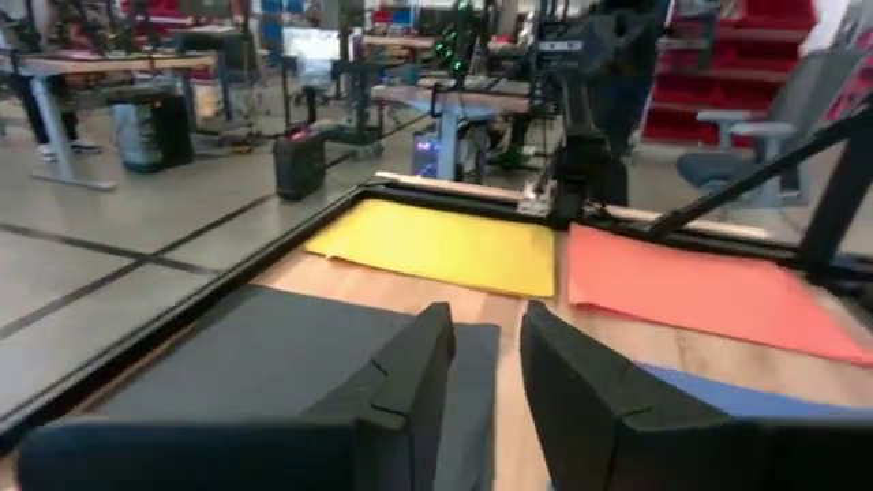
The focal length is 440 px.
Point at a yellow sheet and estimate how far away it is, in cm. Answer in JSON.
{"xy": [456, 247], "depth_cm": 65.5}
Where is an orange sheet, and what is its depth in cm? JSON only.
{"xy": [731, 298], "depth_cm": 56.7}
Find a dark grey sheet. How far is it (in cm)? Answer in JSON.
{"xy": [283, 343], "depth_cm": 43.4}
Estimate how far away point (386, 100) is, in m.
2.288
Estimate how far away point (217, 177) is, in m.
3.391
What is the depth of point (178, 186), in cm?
318.4
